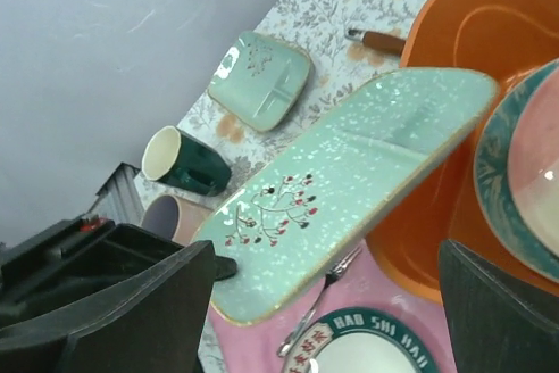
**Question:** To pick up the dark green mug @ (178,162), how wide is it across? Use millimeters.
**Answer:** 72

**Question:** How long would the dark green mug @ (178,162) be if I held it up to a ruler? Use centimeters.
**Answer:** 12.8

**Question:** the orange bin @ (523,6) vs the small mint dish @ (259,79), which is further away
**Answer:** small mint dish

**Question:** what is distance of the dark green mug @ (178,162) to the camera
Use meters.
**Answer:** 0.610

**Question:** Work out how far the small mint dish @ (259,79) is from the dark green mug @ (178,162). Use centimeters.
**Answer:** 20.2

